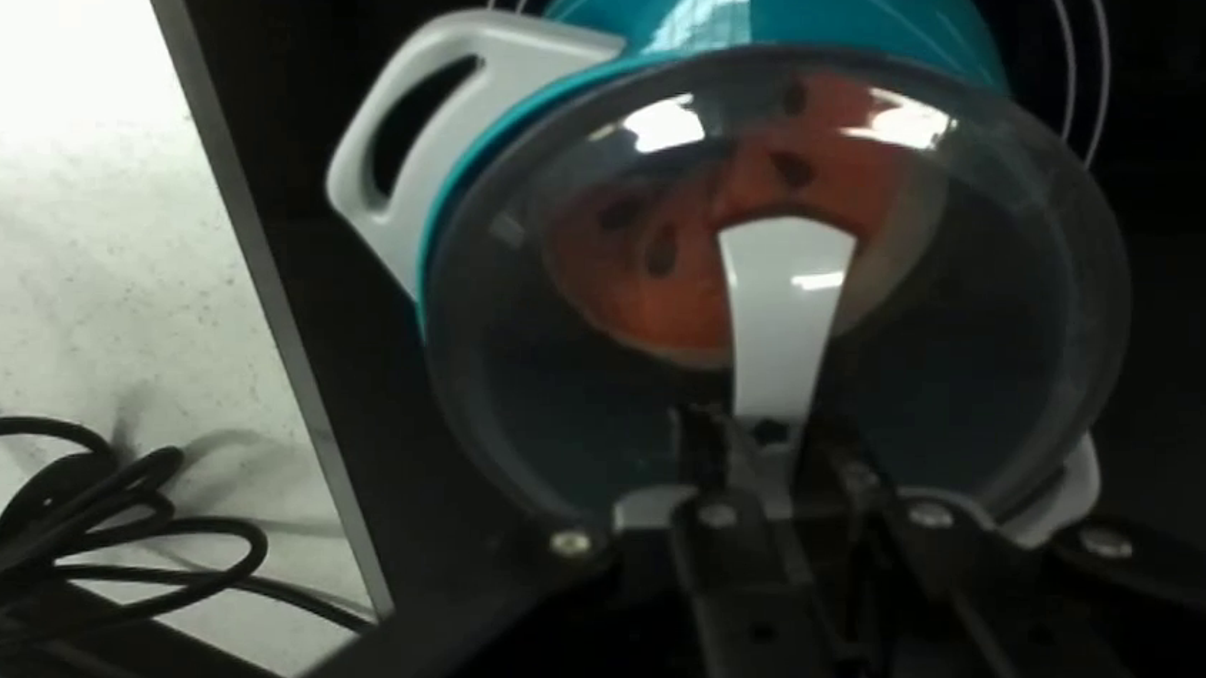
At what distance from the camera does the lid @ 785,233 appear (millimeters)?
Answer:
152 mm
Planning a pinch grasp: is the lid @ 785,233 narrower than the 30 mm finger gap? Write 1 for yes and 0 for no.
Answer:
0
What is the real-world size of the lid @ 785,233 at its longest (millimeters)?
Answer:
108 mm
